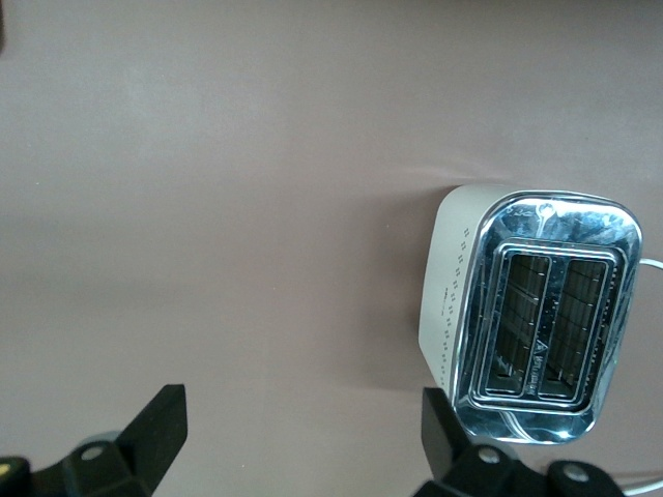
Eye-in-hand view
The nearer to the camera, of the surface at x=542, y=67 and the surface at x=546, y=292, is the surface at x=546, y=292.
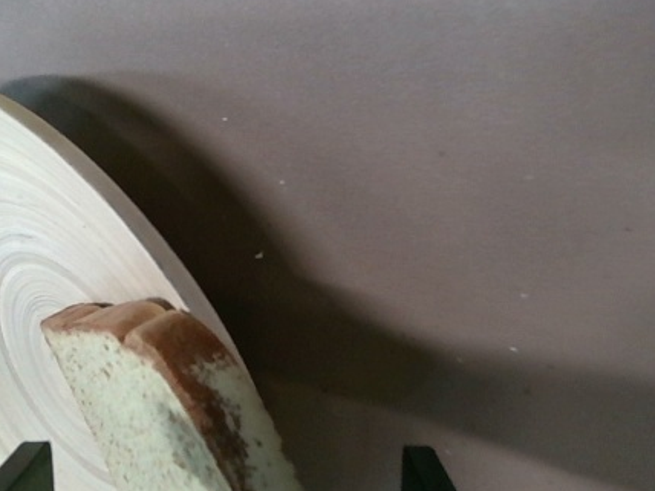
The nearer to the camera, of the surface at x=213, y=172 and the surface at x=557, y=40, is the surface at x=557, y=40.
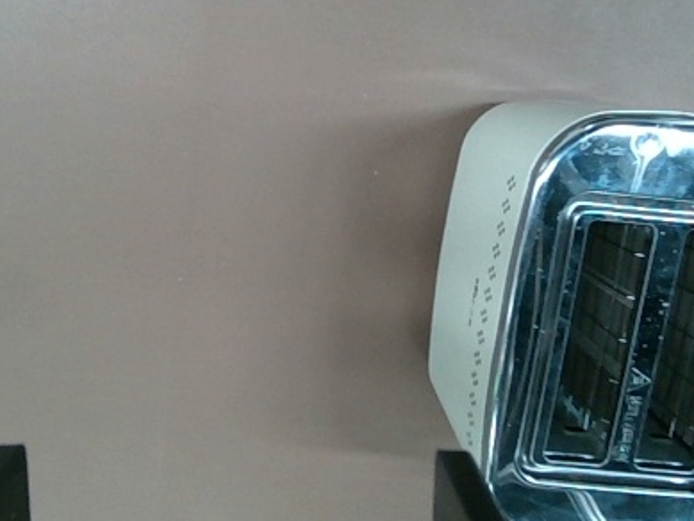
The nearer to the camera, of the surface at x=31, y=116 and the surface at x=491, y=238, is the surface at x=491, y=238.
